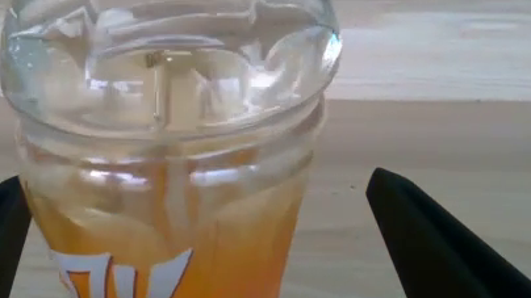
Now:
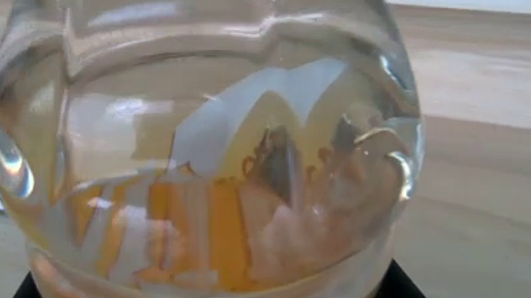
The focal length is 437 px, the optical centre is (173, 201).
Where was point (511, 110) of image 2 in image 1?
[504, 81]
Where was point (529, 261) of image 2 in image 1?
out of view
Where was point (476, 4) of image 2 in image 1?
out of view
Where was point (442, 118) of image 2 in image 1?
[420, 104]
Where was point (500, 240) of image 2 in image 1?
out of view
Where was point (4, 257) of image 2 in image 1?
out of view
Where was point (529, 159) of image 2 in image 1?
out of view
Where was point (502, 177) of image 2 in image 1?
out of view
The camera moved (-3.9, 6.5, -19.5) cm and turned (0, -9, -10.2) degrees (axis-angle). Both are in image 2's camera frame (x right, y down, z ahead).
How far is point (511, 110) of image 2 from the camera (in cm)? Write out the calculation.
Same point in image 1: (504, 81)
Lens distortion: small
Corrected for the turn = (504, 81) rotated by (0, 9, 10.2) degrees = (647, 139)
Disparity in x = 647 - 511 = 136 px
Pixels from centre = 647 - 173 = 474 px
Depth = (focal length * move right - pixels from centre * move ahead) / disparity = (437 * (-3.9) - 474 * (-19.5)) / 136 = (-1704.3 - (-9243)) / 136 = 7538.7 / 136 = 55.4 cm
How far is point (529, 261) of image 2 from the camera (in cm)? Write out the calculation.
Same point in image 1: out of view, so can't triangulate
Estimated depth ~ 37.5 cm
